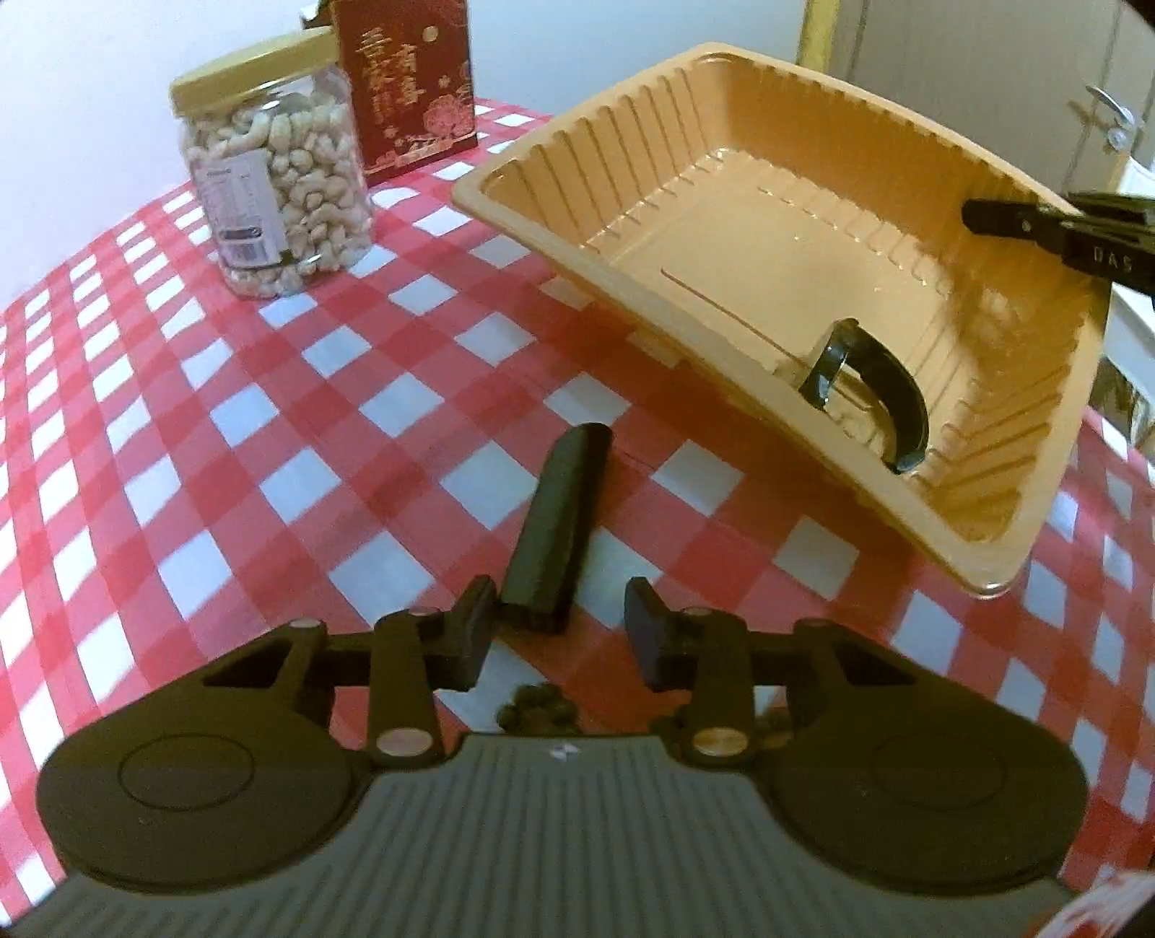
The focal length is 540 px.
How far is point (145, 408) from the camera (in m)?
0.219
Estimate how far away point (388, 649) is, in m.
0.084
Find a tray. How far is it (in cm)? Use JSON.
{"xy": [650, 109], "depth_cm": 25.3}
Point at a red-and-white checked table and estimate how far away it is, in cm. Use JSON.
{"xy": [217, 405], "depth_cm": 22.0}
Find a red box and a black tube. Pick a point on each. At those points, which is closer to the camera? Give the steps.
Red box: at (408, 80), depth ≈ 30.0 cm
Black tube: at (556, 527), depth ≈ 16.6 cm
Comparison: 16.6 < 30.0
Closer to the camera: black tube
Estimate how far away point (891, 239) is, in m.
0.242
